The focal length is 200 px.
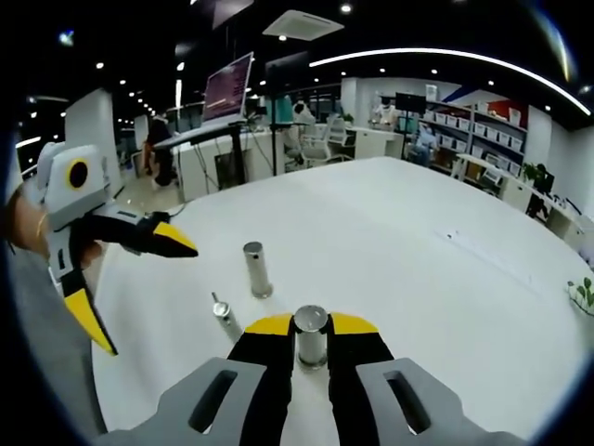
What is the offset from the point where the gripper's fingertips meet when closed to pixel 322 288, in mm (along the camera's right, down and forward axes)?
(15, 10, 98)

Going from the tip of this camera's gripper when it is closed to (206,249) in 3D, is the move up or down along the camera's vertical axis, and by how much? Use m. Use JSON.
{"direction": "up", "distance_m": 0.026}

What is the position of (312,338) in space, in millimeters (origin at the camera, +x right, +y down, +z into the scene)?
(3, 69, 107)

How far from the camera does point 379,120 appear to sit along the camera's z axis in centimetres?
389.6

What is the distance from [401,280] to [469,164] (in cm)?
499.0

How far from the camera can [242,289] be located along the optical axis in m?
0.218

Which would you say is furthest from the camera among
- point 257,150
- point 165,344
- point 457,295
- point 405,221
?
point 257,150

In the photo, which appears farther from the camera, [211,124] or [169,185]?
[169,185]

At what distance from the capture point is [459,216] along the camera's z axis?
15.01 inches

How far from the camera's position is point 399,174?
2.166ft

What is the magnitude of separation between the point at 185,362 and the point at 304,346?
12.6 cm

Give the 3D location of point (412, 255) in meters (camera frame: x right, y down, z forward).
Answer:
(0.163, 0.043, 0.270)

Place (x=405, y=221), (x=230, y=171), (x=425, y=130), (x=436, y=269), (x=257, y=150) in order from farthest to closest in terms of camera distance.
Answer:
(x=425, y=130) → (x=230, y=171) → (x=257, y=150) → (x=405, y=221) → (x=436, y=269)

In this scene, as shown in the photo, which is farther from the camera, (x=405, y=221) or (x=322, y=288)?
(x=405, y=221)

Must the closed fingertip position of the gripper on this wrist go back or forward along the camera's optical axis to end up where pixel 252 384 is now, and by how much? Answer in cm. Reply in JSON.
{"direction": "back", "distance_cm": 8.1}

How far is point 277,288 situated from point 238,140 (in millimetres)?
707

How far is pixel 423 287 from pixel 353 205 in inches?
9.51

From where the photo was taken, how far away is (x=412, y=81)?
3.661 m

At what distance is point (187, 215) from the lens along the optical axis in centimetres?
38.0

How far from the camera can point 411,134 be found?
11.351ft

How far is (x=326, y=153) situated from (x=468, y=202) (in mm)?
1904

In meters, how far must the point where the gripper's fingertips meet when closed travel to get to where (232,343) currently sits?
0.096

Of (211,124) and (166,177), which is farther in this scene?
(166,177)

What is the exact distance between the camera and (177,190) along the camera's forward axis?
8.549ft

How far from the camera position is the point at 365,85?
15.593 ft

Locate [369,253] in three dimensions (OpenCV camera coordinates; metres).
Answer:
(0.093, 0.038, 0.277)

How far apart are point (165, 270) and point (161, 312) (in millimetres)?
80
